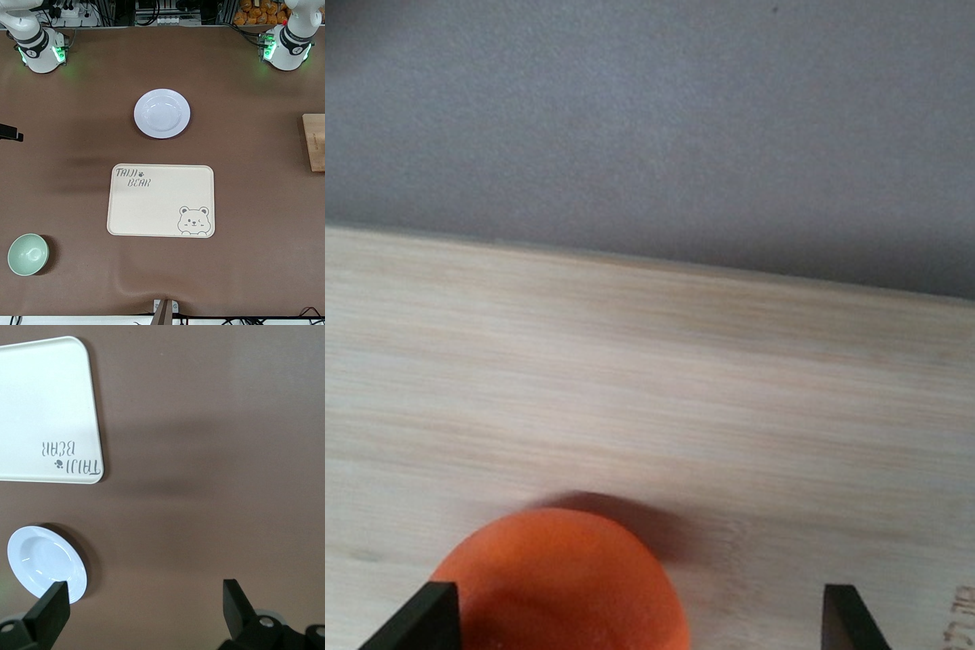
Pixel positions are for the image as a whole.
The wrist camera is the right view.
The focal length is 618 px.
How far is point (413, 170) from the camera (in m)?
0.18
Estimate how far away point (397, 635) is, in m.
0.12
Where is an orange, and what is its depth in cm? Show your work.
Location: (559, 635)
Endpoints: (460, 633), (687, 633)
Size in pixels = 687 - 460 = 227 px
Physical size: about 5.9 cm
Distance = focal length * physical size / size in pixels = 618 * 5.9 / 227 = 16.1 cm
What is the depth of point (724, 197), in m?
0.17
